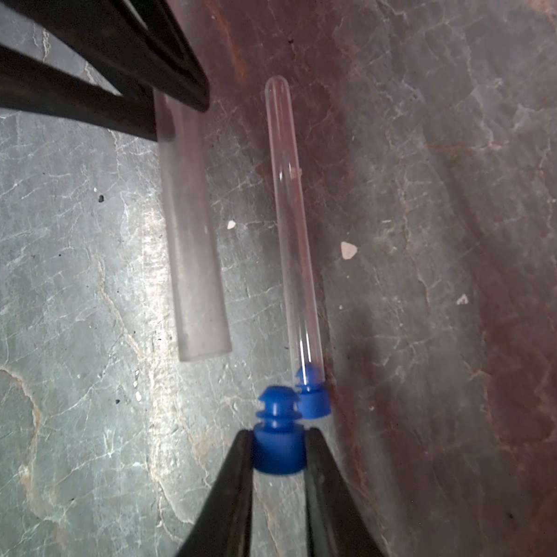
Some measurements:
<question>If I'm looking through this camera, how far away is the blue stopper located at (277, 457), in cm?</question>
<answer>I'd estimate 9 centimetres.</answer>
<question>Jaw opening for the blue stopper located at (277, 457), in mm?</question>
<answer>It's about 15 millimetres across.</answer>
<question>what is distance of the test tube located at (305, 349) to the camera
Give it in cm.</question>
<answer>That's 16 centimetres.</answer>
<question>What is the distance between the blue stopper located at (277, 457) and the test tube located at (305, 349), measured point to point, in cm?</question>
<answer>About 7 centimetres.</answer>
